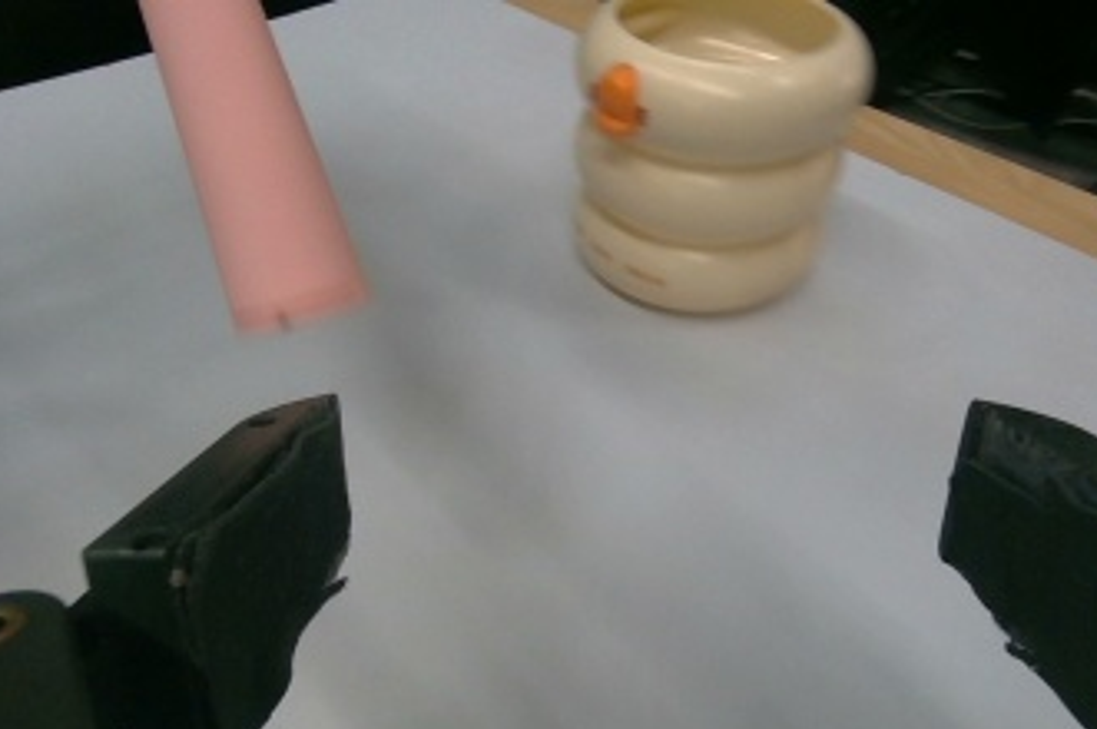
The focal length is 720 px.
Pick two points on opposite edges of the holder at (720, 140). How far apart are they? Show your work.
Physical span: about 9.4 cm
Opposite edges: (577, 151), (839, 160)
Span in the image = sqrt((839 - 577)^2 + (160 - 151)^2) = 262 px
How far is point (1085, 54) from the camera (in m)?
1.321
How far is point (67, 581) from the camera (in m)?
0.209
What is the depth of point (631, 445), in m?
0.245
